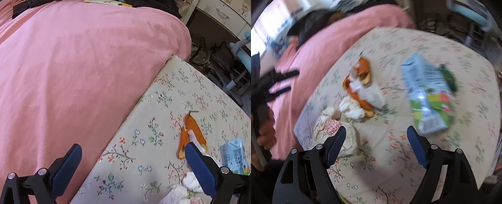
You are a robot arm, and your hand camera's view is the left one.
the cream floral-print sheet at pixel (154, 94) camera distance: 10.3 inches
nearer the camera, the pink quilted bedspread at pixel (61, 63) or pixel (187, 146): Pixel (187, 146)
farther target (pixel (60, 193), pixel (110, 96)): Pixel (110, 96)
pixel (147, 132) observed depth: 8.4 inches
pixel (228, 128) range from camera: 10.7 inches
